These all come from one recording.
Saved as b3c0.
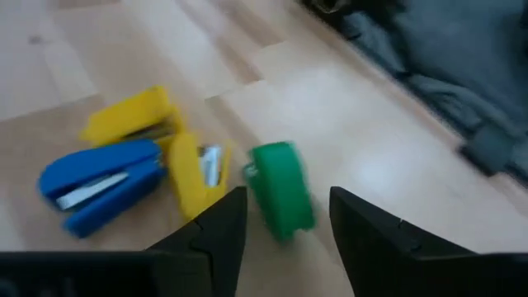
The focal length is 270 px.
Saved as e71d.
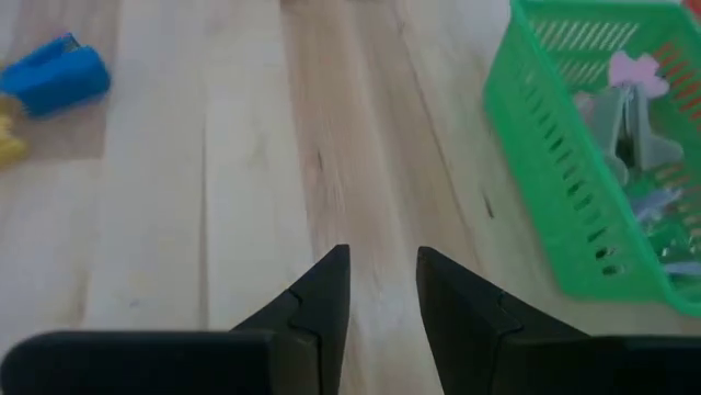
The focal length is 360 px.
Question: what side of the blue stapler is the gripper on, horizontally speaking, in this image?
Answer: right

